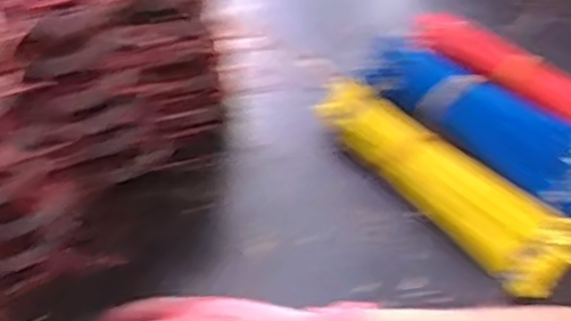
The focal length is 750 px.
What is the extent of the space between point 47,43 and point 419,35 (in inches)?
15.28

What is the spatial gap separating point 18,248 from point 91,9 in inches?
7.16

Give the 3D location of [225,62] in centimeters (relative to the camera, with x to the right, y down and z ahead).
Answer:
(-5.2, -8.6, 66.0)

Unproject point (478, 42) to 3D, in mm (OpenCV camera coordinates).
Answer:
(185, -113, 724)

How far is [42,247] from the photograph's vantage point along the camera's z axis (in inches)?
21.66

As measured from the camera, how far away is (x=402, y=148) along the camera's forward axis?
0.627 m

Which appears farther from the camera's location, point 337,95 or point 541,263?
point 337,95

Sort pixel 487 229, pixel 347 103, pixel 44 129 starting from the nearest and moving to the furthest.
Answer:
1. pixel 44 129
2. pixel 487 229
3. pixel 347 103

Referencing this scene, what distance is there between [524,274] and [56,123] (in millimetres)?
360

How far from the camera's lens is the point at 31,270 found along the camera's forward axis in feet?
1.797

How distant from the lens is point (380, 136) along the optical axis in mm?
631

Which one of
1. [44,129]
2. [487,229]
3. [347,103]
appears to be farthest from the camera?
[347,103]

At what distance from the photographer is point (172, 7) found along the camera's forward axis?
0.572m

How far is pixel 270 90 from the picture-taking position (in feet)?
2.198

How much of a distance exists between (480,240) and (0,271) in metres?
0.358

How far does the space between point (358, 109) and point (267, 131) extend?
0.090 m

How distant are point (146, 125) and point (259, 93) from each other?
0.392 ft

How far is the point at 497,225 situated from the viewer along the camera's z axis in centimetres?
58.6

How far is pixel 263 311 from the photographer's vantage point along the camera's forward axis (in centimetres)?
47.6

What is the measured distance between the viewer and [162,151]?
0.632 meters

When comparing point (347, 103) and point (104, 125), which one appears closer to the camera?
point (104, 125)

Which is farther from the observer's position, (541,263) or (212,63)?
(212,63)

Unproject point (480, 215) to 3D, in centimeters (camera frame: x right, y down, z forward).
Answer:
(15.3, 4.3, 59.1)
